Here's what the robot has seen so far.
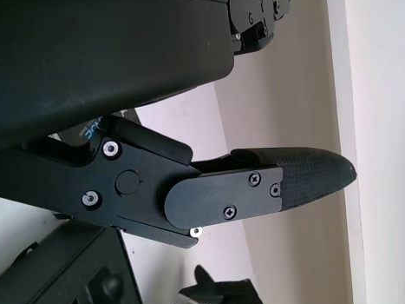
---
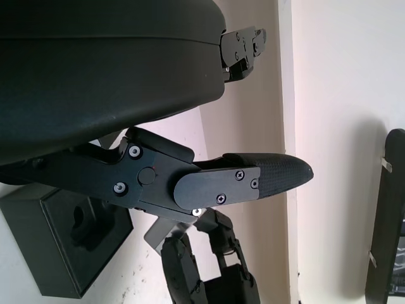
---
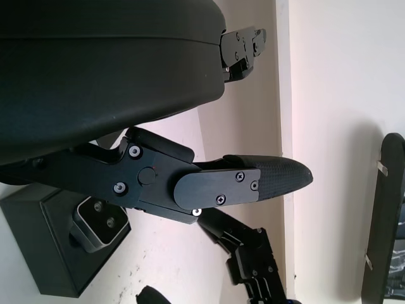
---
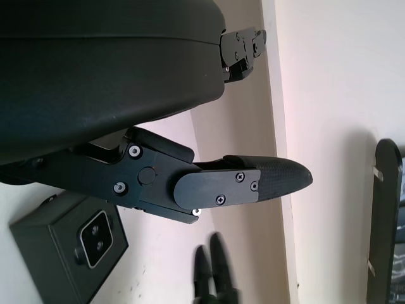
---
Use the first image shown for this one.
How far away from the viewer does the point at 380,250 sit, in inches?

22.3 inches

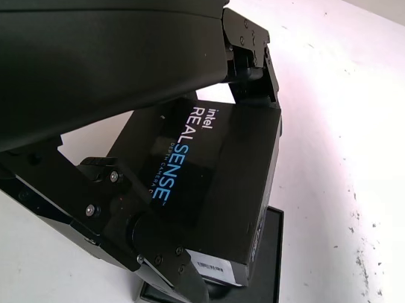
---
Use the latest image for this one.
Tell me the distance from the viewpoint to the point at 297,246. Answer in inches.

10.8 inches

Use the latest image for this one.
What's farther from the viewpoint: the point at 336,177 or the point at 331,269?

the point at 336,177

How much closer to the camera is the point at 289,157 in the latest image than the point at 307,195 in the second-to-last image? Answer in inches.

9.6 inches

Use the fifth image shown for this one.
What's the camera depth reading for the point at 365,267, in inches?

11.2 inches

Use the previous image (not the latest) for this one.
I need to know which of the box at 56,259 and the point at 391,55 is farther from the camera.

the point at 391,55

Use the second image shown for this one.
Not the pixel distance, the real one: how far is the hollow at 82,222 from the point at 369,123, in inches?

21.5 inches

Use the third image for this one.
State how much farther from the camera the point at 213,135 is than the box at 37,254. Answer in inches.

16.4 inches

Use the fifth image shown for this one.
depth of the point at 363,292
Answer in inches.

10.6 inches

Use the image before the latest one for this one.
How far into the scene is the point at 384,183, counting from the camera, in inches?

20.5 inches

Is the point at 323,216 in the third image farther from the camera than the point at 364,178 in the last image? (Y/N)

Y

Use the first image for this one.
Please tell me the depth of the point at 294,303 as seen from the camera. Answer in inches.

25.0 inches

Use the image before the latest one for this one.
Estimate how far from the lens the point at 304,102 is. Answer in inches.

19.9 inches

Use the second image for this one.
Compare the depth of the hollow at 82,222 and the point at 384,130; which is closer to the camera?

the hollow at 82,222

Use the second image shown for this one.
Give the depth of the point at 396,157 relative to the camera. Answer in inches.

19.3 inches

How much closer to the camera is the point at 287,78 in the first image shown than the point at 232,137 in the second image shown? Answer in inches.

3.2 inches

